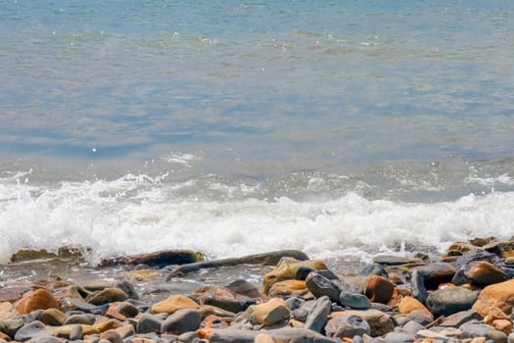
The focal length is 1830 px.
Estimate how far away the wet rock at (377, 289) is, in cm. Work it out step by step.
Edge pixels: (364, 290), (394, 290)
Actual span ≈ 23.5 cm
Apparent span = 394 - 364 = 30 px
Distance = focal length × actual span / apparent span = 1830 × 23.5 / 30 = 1433.5 cm
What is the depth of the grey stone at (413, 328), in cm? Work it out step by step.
Edge pixels: (401, 329), (424, 327)
Actual span ≈ 15.3 cm
Apparent span = √((424 - 401)² + (329 - 327)²) = 23 px
Distance = focal length × actual span / apparent span = 1830 × 15.3 / 23 = 1217.3 cm
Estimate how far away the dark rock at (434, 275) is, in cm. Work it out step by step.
Edge pixels: (423, 283), (456, 268)
Actual span ≈ 29.9 cm
Apparent span = √((456 - 423)² + (283 - 268)²) = 36 px
Distance = focal length × actual span / apparent span = 1830 × 29.9 / 36 = 1519.9 cm
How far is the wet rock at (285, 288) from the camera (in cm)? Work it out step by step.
Edge pixels: (268, 291), (308, 290)
Actual span ≈ 31.7 cm
Apparent span = √((308 - 268)² + (291 - 290)²) = 40 px
Distance = focal length × actual span / apparent span = 1830 × 31.7 / 40 = 1450.3 cm
